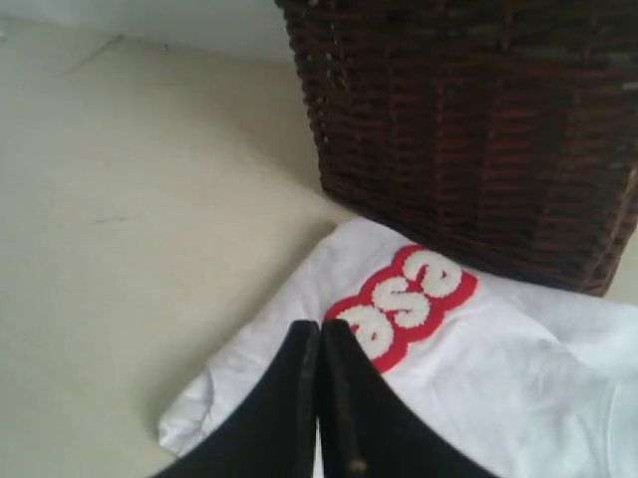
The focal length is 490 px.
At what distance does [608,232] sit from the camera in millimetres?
324

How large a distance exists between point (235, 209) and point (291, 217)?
67 mm

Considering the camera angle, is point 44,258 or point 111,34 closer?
point 44,258

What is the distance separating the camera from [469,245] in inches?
16.35

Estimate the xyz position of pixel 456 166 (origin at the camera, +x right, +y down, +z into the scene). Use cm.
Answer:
(10.2, -3.9, 36.1)

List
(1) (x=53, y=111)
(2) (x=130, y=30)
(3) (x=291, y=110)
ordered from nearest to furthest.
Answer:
(3) (x=291, y=110), (1) (x=53, y=111), (2) (x=130, y=30)

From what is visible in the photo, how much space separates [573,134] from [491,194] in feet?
0.269

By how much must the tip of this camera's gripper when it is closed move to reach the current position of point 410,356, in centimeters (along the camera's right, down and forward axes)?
(6.6, 6.4, 22.7)

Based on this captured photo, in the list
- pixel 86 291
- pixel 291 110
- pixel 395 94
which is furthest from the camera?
pixel 291 110

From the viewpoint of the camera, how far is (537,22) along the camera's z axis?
0.251 meters

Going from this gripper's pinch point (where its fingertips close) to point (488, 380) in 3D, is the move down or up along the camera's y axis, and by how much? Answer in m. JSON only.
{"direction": "down", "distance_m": 0.080}

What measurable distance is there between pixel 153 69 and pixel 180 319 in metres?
0.515

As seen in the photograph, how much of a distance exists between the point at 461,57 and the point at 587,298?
204 millimetres

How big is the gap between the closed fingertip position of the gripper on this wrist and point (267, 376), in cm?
3.2

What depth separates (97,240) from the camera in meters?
0.534

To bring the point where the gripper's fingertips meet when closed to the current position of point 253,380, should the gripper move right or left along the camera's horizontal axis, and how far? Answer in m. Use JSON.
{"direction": "left", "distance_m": 0.046}

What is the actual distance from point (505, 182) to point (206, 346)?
270 millimetres

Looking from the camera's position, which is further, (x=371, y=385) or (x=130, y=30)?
(x=130, y=30)

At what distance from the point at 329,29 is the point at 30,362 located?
14.86 inches

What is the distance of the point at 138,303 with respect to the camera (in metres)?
0.463

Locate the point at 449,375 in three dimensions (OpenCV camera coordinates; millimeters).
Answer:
(94, 111, 351)

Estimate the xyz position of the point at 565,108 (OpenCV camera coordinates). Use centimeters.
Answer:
(13.8, -6.2, 27.6)

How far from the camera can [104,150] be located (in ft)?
2.155

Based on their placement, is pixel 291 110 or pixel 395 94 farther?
pixel 291 110

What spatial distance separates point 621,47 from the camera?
0.237 metres

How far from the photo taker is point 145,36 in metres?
0.882

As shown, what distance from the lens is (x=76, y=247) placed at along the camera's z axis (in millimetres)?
532
